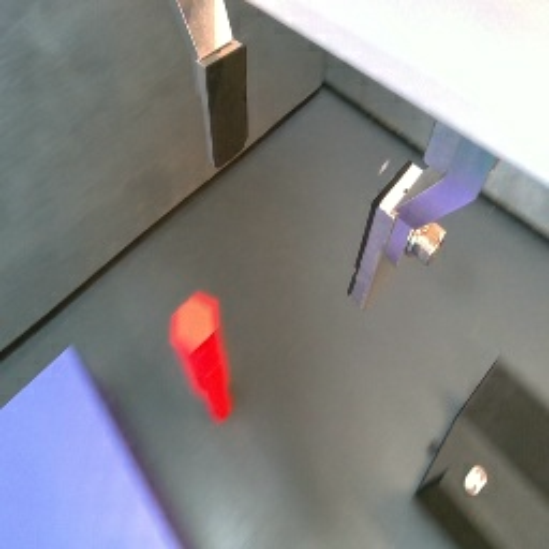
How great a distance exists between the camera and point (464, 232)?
32.0cm

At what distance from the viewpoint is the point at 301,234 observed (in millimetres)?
321

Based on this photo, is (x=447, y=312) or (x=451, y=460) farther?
(x=447, y=312)

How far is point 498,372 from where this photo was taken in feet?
0.730

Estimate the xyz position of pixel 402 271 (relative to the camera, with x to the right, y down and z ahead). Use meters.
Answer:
(0.121, -0.004, 0.301)

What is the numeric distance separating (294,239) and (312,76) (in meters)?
0.185

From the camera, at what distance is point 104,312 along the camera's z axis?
286 millimetres

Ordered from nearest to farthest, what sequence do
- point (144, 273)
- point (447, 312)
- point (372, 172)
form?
point (447, 312) → point (144, 273) → point (372, 172)

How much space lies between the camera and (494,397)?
0.738 feet

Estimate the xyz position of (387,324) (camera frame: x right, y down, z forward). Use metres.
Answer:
(0.099, 0.030, 0.278)

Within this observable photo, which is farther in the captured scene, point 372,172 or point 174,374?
point 372,172

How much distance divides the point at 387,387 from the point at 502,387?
0.074m

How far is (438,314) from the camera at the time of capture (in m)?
0.282

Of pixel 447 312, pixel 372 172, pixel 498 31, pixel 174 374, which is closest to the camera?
pixel 498 31

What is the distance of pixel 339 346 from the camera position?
270mm

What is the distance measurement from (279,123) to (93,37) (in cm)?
19.9

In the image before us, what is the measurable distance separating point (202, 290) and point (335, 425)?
0.138 metres

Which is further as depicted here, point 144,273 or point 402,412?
point 144,273

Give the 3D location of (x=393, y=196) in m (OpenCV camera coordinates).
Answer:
(0.041, -0.020, 0.108)

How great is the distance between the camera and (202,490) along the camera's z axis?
22.5cm

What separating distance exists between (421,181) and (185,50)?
293 mm

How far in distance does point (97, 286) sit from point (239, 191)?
15.0 centimetres

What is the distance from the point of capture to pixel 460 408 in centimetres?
24.7
